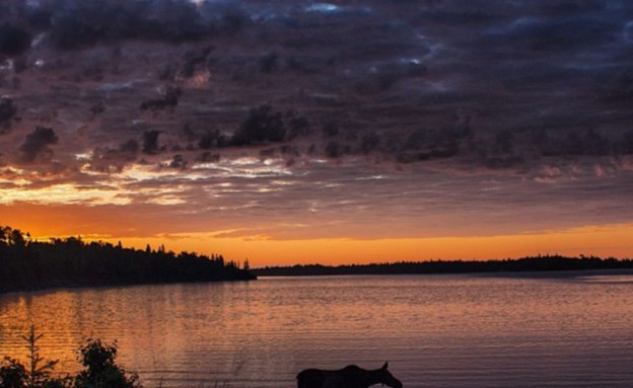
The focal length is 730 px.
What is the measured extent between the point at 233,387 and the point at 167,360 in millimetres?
16888

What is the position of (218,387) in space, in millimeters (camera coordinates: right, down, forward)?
(-5585, 11054, 41844)

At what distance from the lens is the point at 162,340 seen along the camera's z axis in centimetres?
7331

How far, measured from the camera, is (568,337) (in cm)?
6988

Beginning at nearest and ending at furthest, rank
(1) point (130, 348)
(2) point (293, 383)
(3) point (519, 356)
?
1. (2) point (293, 383)
2. (3) point (519, 356)
3. (1) point (130, 348)

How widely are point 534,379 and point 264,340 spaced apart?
112 ft

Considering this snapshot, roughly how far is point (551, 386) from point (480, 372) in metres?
5.97

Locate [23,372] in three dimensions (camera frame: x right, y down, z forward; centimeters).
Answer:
(-749, 457, 1878)

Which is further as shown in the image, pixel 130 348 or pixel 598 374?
pixel 130 348

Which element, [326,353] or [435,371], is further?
[326,353]

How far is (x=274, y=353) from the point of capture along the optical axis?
200 ft

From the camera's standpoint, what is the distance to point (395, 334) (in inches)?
2980

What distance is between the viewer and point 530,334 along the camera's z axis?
73.4m

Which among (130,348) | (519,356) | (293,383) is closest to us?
(293,383)

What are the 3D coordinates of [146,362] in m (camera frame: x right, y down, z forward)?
(-12.89, 12.78, 55.66)

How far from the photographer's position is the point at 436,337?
71125mm

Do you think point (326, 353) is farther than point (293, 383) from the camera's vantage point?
Yes

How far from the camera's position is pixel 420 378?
149 feet

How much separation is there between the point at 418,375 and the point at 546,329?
3706cm

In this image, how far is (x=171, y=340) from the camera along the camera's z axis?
73.2 meters

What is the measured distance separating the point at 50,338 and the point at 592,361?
55610mm

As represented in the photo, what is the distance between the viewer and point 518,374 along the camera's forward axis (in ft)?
152

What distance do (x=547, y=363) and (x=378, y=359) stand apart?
1241cm
